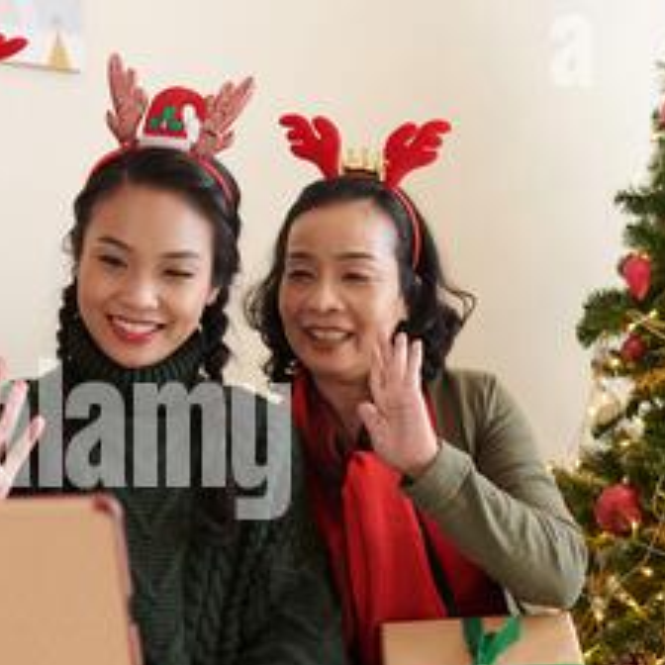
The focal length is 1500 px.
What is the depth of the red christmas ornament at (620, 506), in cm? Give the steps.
Edge pixels: (618, 482), (618, 536)
Real size ~ 9.4 cm
Size in the image = 536 - 482 = 54 px
Depth = focal length * real size / size in the image = 1500 * 9.4 / 54 = 261.1 cm
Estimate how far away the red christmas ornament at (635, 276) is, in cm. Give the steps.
Edge pixels: (636, 251), (636, 301)
Real size ~ 8.9 cm
Size in the image = 301 - 251 = 50 px
Depth = focal length * real size / size in the image = 1500 * 8.9 / 50 = 267.0 cm
